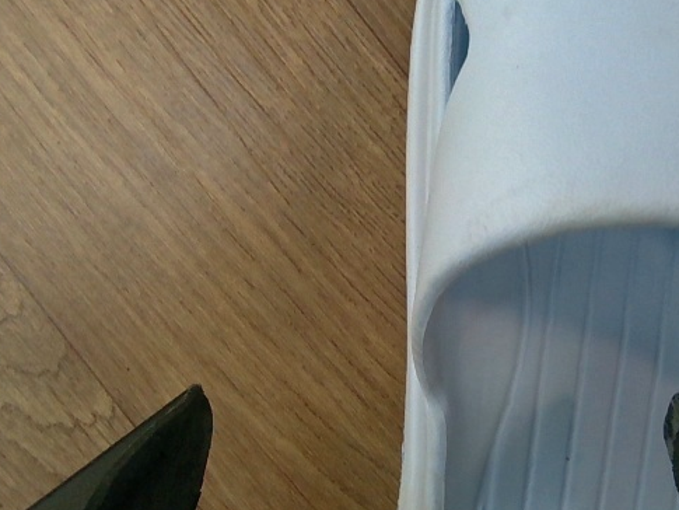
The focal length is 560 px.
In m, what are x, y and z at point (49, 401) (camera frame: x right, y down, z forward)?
(-0.074, 0.038, 0.147)

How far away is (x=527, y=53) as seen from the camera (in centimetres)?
7.4

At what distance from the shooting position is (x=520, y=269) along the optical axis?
0.12 metres

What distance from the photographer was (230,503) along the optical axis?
0.466 feet

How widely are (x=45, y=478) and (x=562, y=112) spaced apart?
0.15 m

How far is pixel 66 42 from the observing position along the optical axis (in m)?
0.15

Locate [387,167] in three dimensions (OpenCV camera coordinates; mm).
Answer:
(12, -21, 137)

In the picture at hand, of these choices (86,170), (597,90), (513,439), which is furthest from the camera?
(86,170)

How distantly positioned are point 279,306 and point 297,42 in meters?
0.07

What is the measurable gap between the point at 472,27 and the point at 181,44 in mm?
89

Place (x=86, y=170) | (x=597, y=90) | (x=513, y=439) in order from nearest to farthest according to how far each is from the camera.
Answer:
(x=597, y=90) < (x=513, y=439) < (x=86, y=170)

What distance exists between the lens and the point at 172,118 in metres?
0.15

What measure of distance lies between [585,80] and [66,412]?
0.465 feet

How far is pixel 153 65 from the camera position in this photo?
0.484 feet

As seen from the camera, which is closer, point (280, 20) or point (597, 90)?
point (597, 90)

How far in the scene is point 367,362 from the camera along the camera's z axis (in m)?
0.13

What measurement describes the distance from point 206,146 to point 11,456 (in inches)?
3.72

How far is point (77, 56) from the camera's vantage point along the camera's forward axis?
15.0 cm

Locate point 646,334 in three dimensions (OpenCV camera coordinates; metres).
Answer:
(0.067, 0.017, 0.116)

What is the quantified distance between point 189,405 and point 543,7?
0.260 ft

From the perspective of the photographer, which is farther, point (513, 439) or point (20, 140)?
point (20, 140)

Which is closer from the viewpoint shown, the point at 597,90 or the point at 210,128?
the point at 597,90

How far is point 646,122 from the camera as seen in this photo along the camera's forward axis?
6.4 centimetres
